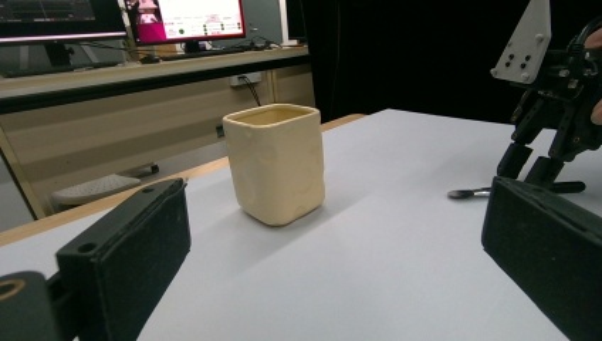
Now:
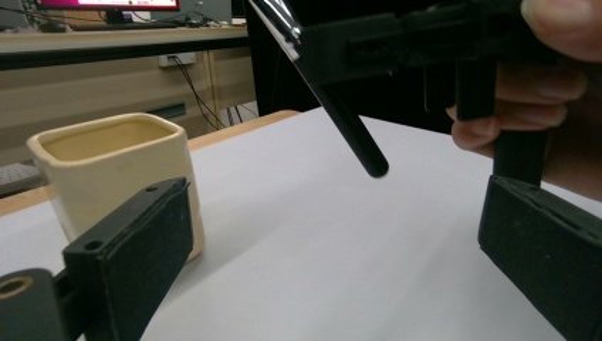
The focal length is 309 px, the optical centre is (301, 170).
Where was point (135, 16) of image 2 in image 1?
[209, 45]
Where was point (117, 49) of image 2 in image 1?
[203, 72]
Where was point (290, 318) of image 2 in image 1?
[399, 239]
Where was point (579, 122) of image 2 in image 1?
out of view
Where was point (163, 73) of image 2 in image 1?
[234, 91]
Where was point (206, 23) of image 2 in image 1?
[269, 46]
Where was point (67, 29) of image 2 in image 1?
[159, 59]
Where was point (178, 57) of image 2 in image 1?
[247, 77]
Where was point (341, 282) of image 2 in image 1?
[433, 220]
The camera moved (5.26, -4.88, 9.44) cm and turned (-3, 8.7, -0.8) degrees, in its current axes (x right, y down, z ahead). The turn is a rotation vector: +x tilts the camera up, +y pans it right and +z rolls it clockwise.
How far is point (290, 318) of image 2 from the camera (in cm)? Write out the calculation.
Same point in image 1: (399, 239)
Lens distortion: small
With the camera's turn undone = (399, 239) rotated by (3, -8.7, 0.8) degrees = (348, 221)
Parallax in y = 221 − 318 = -97 px
Pixels from centre = 221 − 170 = 51 px
Depth = (focal length × move down − pixels from centre × move ahead) / parallax = (309 × (-4.88) − 51 × 9.44) / (-97) = (-1507.92 − 481.44) / (-97) = -1989.36 / (-97) = 20.5 cm
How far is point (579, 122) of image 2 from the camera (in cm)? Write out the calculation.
Same point in image 1: out of view, so can't triangulate
Depth ≈ 15.3 cm
